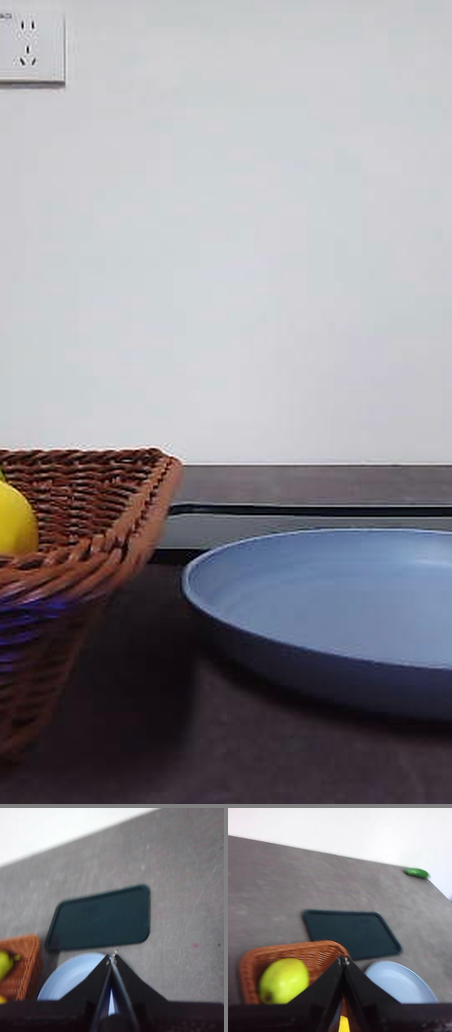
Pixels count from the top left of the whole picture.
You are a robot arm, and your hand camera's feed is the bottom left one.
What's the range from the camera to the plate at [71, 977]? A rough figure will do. 44 centimeters.
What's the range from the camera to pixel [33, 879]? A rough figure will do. 75 centimeters.
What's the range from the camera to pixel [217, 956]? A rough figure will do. 36 centimeters.
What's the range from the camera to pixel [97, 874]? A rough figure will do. 62 centimeters.
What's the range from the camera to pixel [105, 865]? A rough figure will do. 63 centimeters.
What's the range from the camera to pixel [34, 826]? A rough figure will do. 78 centimeters.
